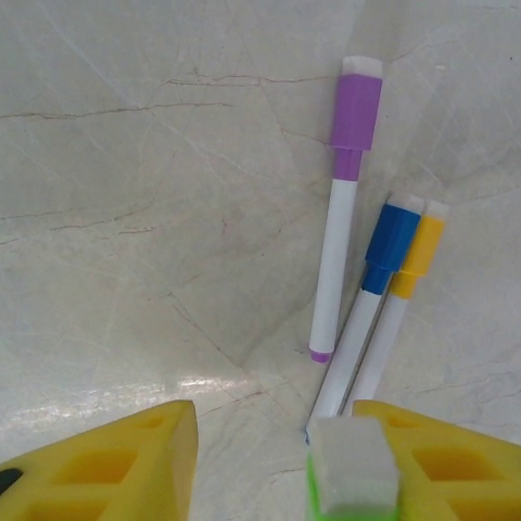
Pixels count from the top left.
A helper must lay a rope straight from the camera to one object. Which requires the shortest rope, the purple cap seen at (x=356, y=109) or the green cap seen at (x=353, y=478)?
the green cap
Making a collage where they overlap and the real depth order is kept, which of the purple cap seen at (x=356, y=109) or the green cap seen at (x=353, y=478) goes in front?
the green cap
